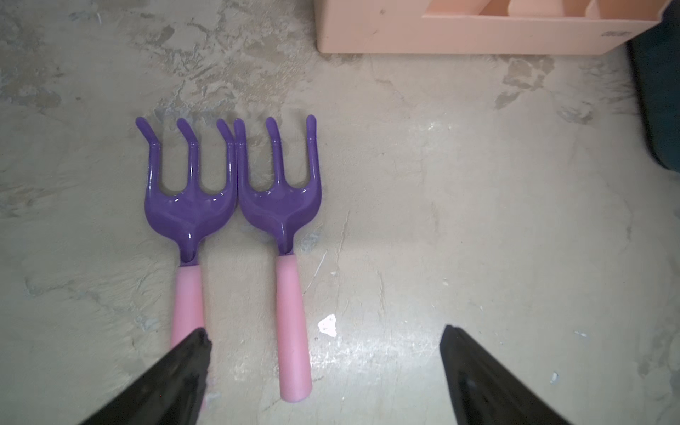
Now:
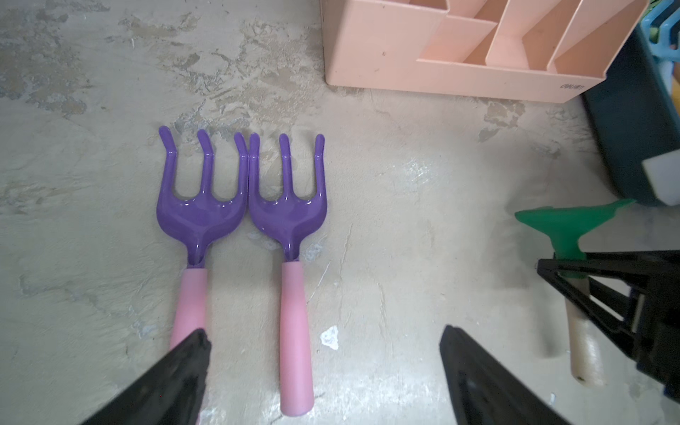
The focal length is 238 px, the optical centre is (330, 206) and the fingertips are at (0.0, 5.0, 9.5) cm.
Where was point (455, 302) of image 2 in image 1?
[459, 287]
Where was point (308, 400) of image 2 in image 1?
[306, 388]
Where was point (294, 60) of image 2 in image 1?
[281, 25]
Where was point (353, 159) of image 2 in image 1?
[350, 139]
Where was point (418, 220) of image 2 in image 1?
[421, 203]
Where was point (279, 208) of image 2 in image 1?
[271, 198]
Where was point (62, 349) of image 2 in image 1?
[73, 342]
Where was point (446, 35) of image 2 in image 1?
out of view
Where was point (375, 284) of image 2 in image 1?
[374, 272]
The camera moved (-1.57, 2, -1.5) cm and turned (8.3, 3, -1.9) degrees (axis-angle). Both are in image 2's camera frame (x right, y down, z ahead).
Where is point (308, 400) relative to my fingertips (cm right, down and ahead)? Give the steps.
Same point in image 1: (306, 388)
Lens distortion: small
Without the rotation = (306, 388) rotated by (-8.3, -3, 1.9) degrees = (282, 450)
Parallax in y = 450 - 400 = 50 px
Pixels from centre = 450 - 206 = 244 px
Depth = (focal length × move down - pixels from centre × move ahead) / parallax = (238 × 2 - 244 × (-1.5)) / 50 = (476 - (-366)) / 50 = 842 / 50 = 16.8 cm
Right of the camera ≈ -1.5 cm
Down from the camera ≈ 12.8 cm
Offset = (right, down, depth) - fingertips = (-1.5, 12.8, 16.8) - (0.0, 5.0, 9.5) = (-1.5, 7.8, 7.3) cm
Between the fingers? no
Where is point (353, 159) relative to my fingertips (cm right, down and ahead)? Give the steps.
Same point in image 1: (350, 139)
Lens distortion: small
Without the rotation = (350, 139) rotated by (-8.3, -3, 1.9) degrees = (339, 176)
Parallax in y = 176 - 159 = 17 px
Pixels from centre = 176 - 206 = -30 px
Depth = (focal length × move down - pixels from centre × move ahead) / parallax = (238 × 2 - (-30) × (-1.5)) / 17 = (476 - 45) / 17 = 431 / 17 = 25.4 cm
Right of the camera ≈ 2.5 cm
Down from the camera ≈ -4.7 cm
Offset = (right, down, depth) - fingertips = (2.5, -4.7, 25.4) - (0.0, 5.0, 9.5) = (2.5, -9.7, 15.9) cm
Between the fingers? no
